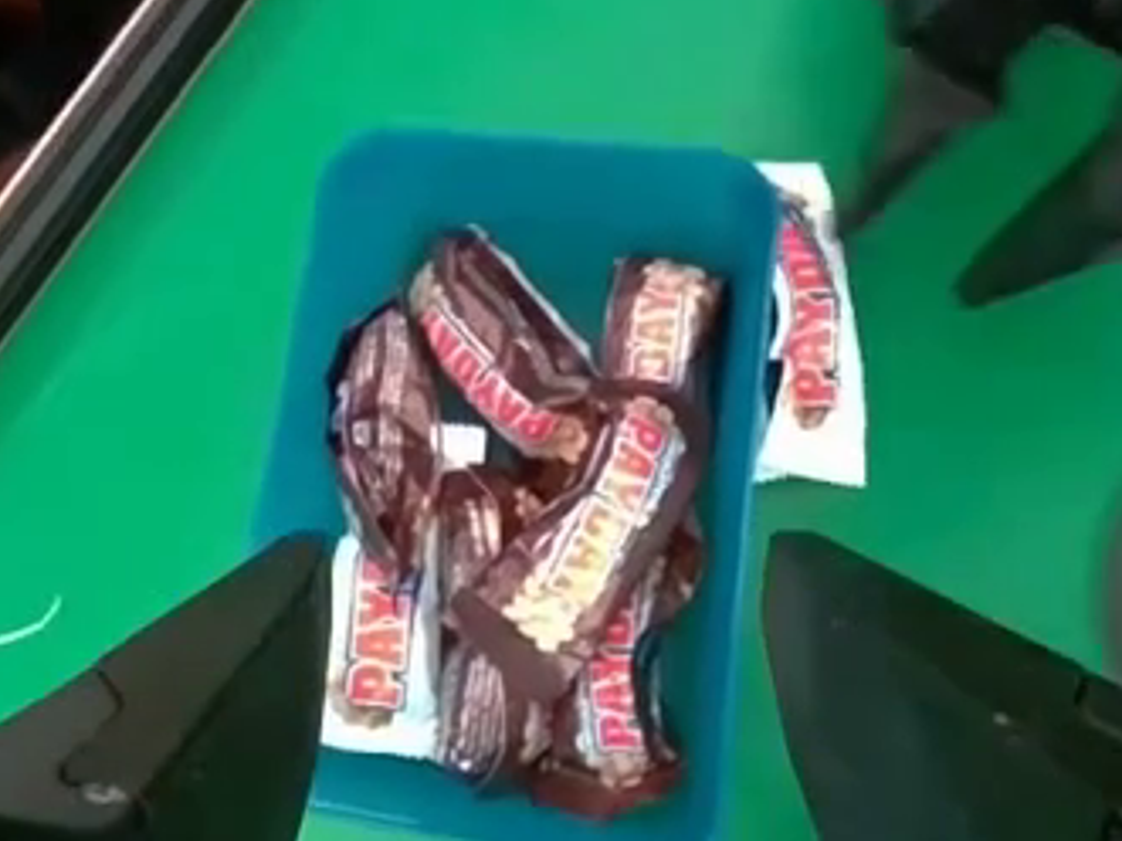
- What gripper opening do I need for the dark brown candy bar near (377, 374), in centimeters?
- I'd put it at 3.1 cm.
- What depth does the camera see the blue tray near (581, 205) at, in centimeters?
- It's 32.3 cm away.
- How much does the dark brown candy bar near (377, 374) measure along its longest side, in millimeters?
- I'd put the dark brown candy bar near (377, 374) at 77 mm.
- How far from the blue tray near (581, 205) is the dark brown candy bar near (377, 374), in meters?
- I'd say 0.078 m.
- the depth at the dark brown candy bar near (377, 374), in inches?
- The depth is 12.7 in.
